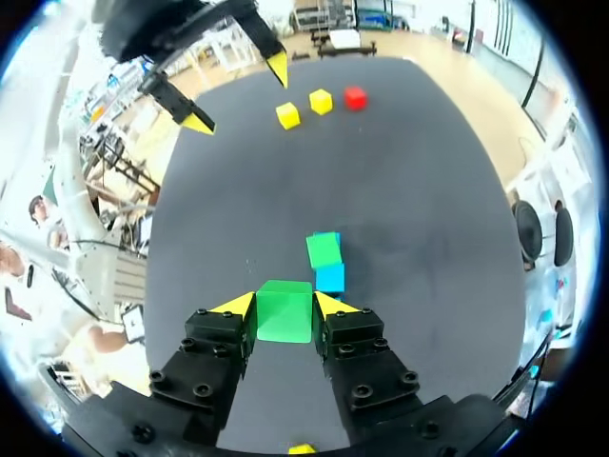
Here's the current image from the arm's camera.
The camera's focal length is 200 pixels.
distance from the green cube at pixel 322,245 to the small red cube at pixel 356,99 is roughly 284 millimeters
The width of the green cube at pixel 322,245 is 30 millimeters.
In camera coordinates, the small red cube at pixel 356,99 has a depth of 304 millimeters.
